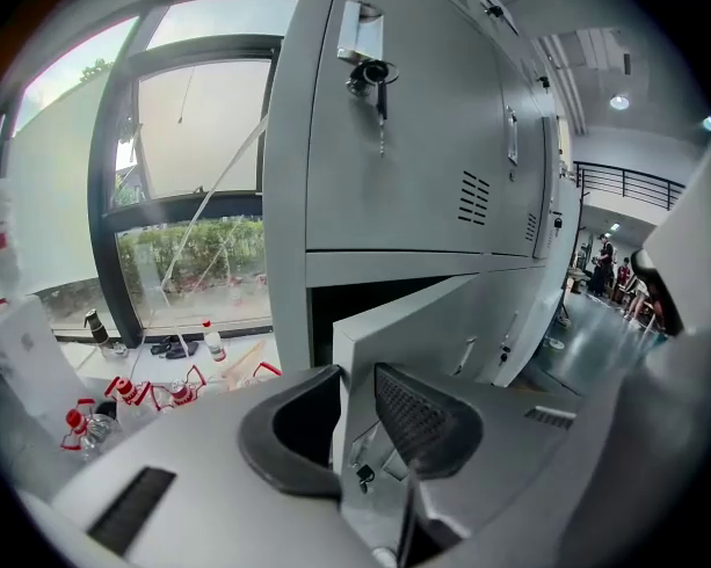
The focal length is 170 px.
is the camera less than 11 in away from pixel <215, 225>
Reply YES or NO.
NO
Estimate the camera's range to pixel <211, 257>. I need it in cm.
75.3 cm
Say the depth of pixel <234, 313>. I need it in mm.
891 mm
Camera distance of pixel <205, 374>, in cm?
55.0 cm
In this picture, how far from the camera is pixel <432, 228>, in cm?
17.3 cm
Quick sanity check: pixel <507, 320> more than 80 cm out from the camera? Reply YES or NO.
NO
